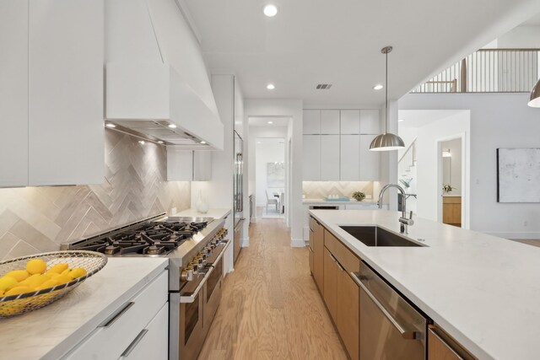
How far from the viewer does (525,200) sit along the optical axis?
557cm

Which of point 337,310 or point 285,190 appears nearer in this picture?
point 337,310

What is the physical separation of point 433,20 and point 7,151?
347 centimetres

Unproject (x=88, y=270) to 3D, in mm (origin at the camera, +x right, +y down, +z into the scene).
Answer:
(-764, 379, 1060)

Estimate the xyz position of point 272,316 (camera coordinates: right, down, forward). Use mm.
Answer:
(21, 1345, 2480)

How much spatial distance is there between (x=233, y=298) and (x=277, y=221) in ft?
17.1

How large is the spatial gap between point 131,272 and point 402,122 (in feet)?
24.4

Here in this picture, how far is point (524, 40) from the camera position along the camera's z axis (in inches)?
263

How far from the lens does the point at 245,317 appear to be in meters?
2.46

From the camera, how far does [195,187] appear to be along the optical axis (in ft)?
12.3

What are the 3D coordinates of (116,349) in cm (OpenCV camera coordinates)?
(-57, 63, 93)

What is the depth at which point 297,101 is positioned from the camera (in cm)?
518

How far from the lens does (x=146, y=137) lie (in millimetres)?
2256

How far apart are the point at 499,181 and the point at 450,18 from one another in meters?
4.79

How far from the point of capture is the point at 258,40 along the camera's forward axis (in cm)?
294

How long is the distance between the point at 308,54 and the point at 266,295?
3.05 meters

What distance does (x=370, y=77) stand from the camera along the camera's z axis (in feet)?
13.5

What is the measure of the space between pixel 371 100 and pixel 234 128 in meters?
3.19

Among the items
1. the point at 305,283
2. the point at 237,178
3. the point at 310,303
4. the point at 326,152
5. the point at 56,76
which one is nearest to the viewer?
the point at 56,76

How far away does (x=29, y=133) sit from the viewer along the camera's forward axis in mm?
902

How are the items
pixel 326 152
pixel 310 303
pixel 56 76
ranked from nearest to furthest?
pixel 56 76
pixel 310 303
pixel 326 152

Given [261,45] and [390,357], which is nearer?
[390,357]

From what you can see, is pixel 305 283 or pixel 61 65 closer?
pixel 61 65
